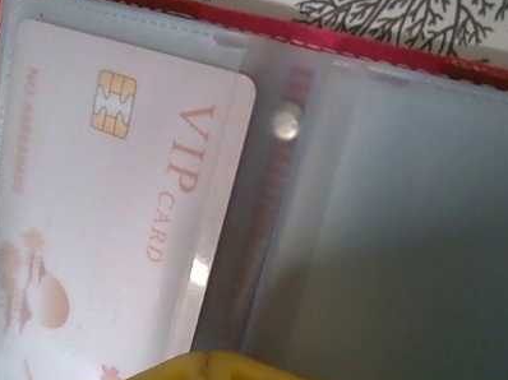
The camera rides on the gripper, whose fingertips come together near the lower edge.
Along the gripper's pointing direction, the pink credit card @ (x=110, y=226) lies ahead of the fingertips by 0.022 metres.
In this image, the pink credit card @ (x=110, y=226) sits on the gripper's left.
